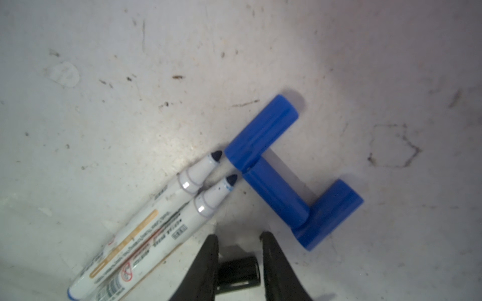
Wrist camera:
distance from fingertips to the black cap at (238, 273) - 16 mm
